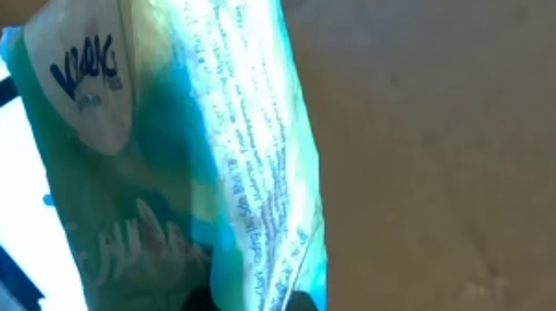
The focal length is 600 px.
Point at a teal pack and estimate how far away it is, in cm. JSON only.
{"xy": [151, 58], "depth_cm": 8.0}
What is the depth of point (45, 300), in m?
0.15
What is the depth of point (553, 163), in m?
0.23
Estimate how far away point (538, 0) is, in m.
0.21
